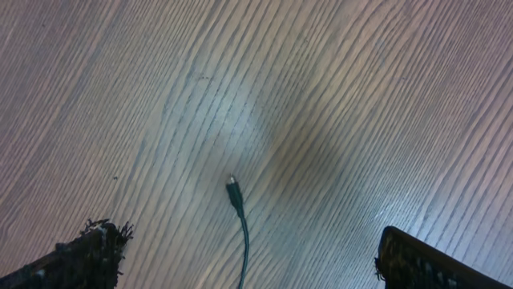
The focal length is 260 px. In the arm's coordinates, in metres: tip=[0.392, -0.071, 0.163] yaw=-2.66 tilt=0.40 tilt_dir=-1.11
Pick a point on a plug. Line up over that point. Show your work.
Plug: at (233, 190)
Where the gripper would land: (253, 172)
Offset right in the image ~ -0.020 m
Offset up in the image ~ -0.019 m
Image right, in the arm's axes = (cos(yaw), sin(yaw)) = (cos(-2.66), sin(-2.66)) = (-0.886, -0.463)
Image up, in the arm's axes = (-sin(yaw), cos(yaw)) = (0.463, -0.886)
Move = offset right * image right + offset up * image up = -0.020 * (-0.886, -0.463) + (-0.019) * (0.463, -0.886) = (0.009, 0.026) m
New position = tip + move = (0.392, -0.071) + (0.009, 0.026) = (0.401, -0.045) m
Length of the move = sqrt(0.009**2 + 0.026**2) = 0.028 m
Lined up before moving (within 0.02 m)? 0.028 >= 0.02, so no
